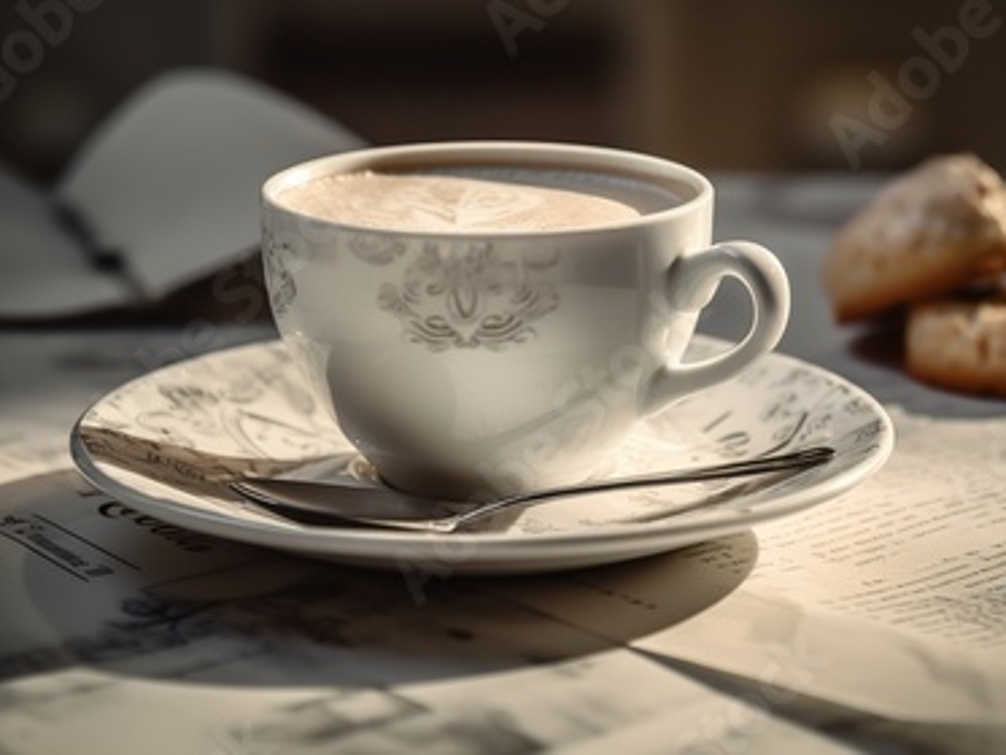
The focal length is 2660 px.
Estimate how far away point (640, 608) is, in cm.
47.6
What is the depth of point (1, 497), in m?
0.533
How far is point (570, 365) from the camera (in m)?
0.500
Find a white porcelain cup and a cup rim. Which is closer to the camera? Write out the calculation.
White porcelain cup: pixel (505, 316), depth ~ 49.1 cm
Cup rim: pixel (503, 157), depth ~ 56.0 cm
Depths: 49.1 < 56.0
Closer: white porcelain cup
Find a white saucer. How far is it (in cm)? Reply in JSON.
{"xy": [289, 427], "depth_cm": 55.8}
